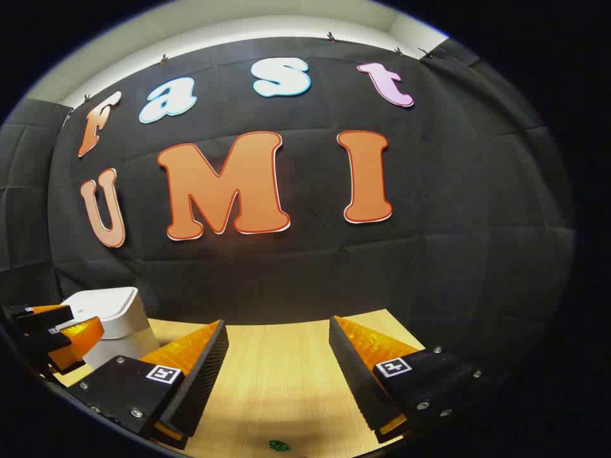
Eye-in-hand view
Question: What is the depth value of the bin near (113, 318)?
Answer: It's 21.3 centimeters away.

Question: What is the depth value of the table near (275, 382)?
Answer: It's 35.7 centimeters away.

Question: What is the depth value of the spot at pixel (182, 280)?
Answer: It's 57.4 centimeters away.

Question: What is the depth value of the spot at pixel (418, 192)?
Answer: It's 60.4 centimeters away.

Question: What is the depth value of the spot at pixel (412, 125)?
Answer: It's 56.5 centimeters away.

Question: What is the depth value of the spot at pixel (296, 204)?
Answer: It's 57.1 centimeters away.

